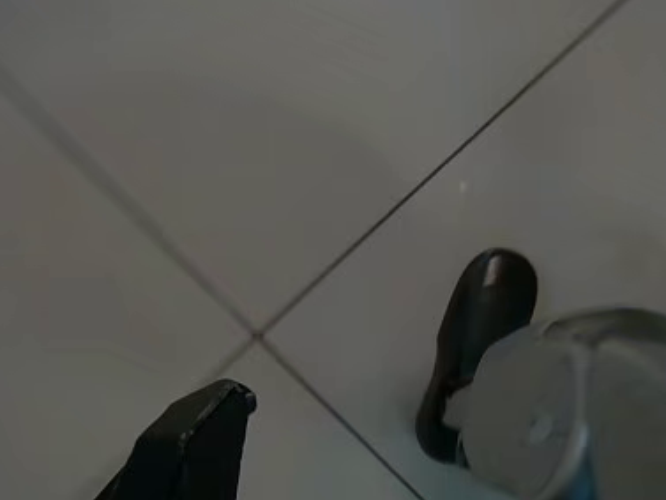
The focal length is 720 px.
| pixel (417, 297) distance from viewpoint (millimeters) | 625 |
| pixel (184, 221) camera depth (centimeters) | 63 |
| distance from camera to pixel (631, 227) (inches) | 24 |
